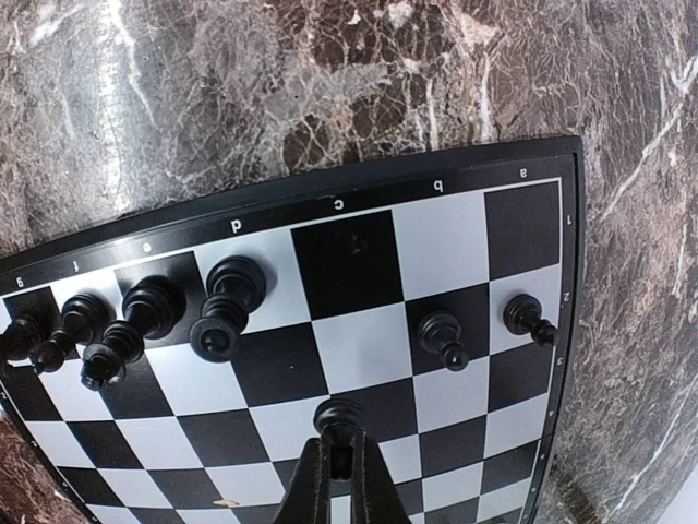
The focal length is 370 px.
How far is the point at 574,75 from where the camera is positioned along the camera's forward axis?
0.118 m

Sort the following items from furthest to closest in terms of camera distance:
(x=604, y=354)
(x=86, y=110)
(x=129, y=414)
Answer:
(x=604, y=354) → (x=129, y=414) → (x=86, y=110)

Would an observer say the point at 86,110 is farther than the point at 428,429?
No

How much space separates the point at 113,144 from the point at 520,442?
0.717ft

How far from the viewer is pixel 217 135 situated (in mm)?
118

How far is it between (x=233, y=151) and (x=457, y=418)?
0.136 m

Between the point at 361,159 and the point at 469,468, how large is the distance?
0.490 ft

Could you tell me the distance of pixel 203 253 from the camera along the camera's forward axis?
0.112m

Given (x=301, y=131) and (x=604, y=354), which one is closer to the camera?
(x=301, y=131)

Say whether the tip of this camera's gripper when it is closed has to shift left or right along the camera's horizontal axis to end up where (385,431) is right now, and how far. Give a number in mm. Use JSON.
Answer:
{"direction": "right", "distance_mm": 19}

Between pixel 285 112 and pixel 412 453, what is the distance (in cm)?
14.5

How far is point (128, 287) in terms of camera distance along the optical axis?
114 mm

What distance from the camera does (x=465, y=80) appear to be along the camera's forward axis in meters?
0.118

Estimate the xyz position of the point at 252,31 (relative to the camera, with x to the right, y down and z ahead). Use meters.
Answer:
(-0.029, -0.078, 0.107)

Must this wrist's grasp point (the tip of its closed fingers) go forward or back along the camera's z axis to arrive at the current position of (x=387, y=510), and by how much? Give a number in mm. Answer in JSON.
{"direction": "back", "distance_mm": 33}

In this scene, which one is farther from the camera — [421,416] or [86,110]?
[421,416]

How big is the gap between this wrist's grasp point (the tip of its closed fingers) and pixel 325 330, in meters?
0.043

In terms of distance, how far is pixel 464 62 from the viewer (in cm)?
11.6

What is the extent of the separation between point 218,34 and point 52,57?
70 millimetres

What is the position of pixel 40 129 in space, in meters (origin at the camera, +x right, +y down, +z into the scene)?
(-0.117, -0.052, 0.108)

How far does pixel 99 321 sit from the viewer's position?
0.112 metres

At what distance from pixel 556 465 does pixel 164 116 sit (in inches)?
11.14

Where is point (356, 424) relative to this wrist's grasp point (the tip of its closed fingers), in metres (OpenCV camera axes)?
(0.005, -0.006, 0.007)

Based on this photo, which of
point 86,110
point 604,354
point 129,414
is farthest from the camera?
point 604,354

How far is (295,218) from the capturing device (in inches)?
4.40

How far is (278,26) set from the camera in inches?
4.23

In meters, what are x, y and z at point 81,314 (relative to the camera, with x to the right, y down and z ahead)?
(-0.088, 0.018, 0.106)
